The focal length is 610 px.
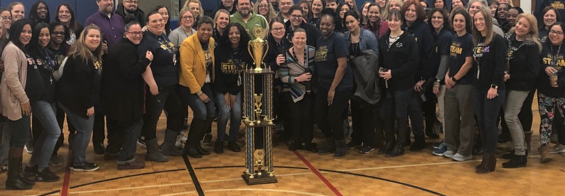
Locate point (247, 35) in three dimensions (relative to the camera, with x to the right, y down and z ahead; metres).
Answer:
(-0.38, -0.68, 6.69)

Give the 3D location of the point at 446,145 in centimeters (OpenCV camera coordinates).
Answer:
(182, 52, 674)

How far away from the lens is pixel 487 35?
19.2ft

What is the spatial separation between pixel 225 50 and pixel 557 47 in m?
3.44

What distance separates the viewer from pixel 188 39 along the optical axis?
21.0ft

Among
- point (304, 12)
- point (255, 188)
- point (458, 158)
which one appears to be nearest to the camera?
point (255, 188)

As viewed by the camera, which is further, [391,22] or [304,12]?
[304,12]

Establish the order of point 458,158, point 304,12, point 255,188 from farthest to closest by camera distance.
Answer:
point 304,12 > point 458,158 > point 255,188

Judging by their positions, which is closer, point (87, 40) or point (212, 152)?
point (87, 40)

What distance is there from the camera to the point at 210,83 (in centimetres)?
674

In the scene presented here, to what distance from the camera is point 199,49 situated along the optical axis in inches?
253

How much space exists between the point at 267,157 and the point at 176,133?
4.65 ft

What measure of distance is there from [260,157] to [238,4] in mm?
2475

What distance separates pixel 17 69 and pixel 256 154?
7.26 ft

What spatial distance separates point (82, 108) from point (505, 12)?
16.6 ft

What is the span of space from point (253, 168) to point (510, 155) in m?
2.85

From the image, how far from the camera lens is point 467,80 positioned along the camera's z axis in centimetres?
622

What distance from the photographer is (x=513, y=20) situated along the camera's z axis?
7065 millimetres

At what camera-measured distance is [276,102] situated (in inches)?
288

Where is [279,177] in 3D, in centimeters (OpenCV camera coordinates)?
(-3, 77, 588)

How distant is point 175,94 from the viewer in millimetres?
6588

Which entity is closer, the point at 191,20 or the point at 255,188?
the point at 255,188

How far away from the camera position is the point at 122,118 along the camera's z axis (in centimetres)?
610
